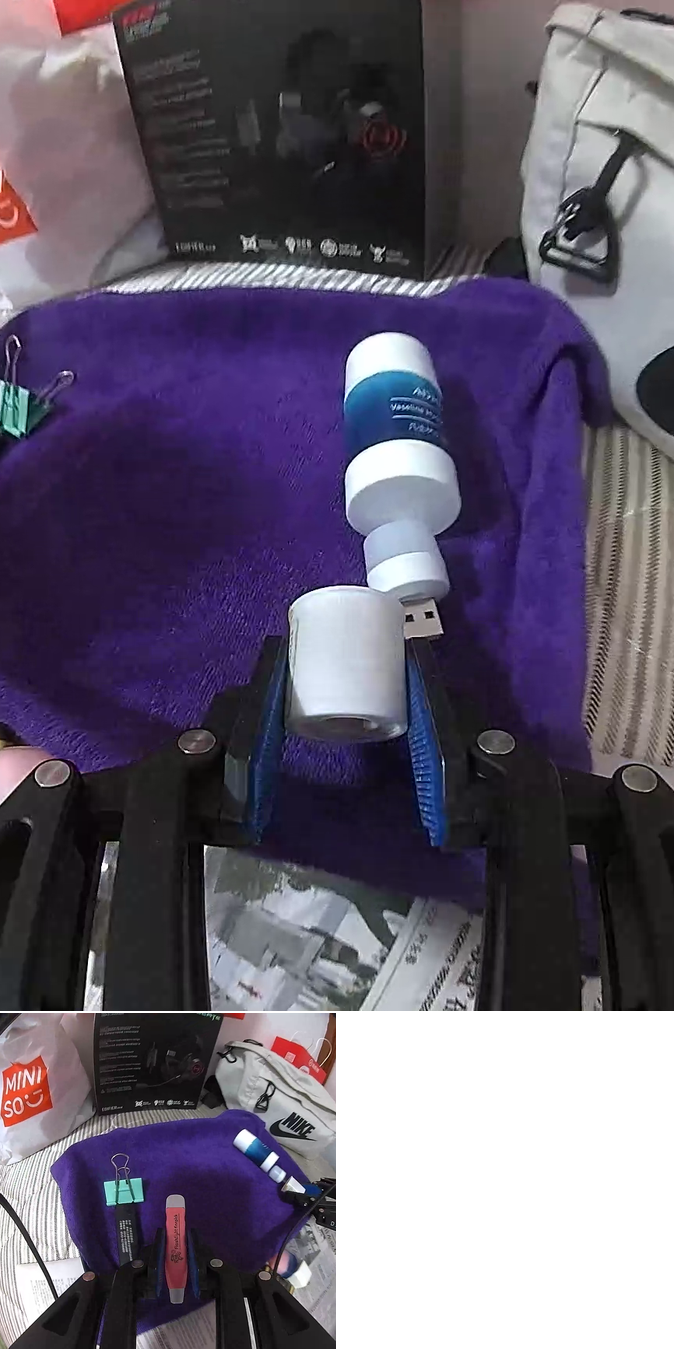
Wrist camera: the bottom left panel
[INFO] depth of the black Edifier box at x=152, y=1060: 211 mm
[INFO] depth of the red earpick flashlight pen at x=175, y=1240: 111 mm
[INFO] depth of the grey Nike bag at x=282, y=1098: 226 mm
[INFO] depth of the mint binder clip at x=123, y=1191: 163 mm
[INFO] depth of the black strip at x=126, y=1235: 139 mm
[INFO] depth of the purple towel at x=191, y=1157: 221 mm
